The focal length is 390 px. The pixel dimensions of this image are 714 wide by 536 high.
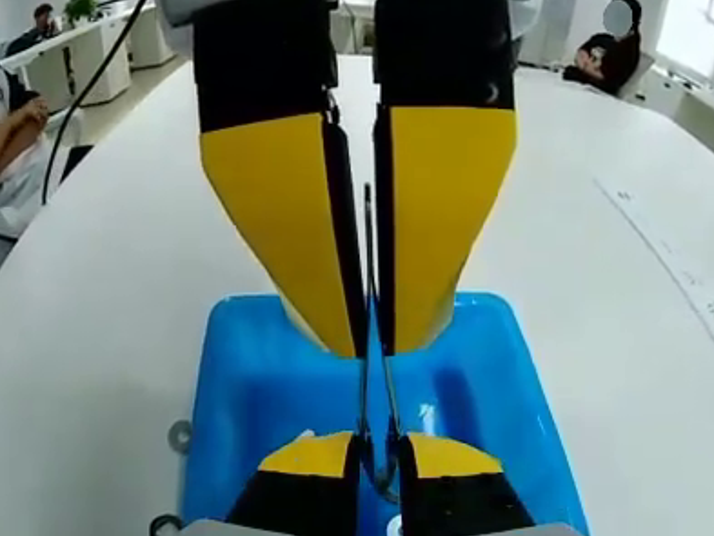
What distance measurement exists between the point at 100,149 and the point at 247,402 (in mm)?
368

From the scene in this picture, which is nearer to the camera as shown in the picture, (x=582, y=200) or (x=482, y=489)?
(x=482, y=489)

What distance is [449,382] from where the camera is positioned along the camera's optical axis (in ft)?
0.59

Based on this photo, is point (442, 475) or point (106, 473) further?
point (106, 473)

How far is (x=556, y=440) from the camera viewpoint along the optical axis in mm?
108

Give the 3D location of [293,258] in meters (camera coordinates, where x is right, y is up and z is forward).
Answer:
(-0.011, 0.002, 0.066)

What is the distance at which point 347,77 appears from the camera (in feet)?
1.80

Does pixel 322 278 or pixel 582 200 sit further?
pixel 582 200

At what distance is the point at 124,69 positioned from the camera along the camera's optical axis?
268.6 cm

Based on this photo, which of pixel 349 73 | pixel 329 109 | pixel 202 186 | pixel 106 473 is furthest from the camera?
pixel 349 73

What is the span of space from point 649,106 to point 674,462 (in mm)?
3450

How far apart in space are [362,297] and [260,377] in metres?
0.12

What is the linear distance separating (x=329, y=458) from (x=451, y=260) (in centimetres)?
5.9

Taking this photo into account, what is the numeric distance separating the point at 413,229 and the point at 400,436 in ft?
0.22

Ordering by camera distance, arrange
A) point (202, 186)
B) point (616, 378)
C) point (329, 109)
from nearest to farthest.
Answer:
point (329, 109)
point (616, 378)
point (202, 186)

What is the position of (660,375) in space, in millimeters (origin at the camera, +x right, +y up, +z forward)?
(192, -70, 182)

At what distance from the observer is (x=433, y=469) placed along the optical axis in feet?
0.27

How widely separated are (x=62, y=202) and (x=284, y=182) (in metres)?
0.35

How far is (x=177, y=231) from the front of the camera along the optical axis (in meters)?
0.26

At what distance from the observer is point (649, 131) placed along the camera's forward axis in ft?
1.86

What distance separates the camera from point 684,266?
0.863 feet

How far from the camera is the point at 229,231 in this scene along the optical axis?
0.853ft

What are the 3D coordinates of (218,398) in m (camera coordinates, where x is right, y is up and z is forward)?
(-0.050, -0.046, 0.125)
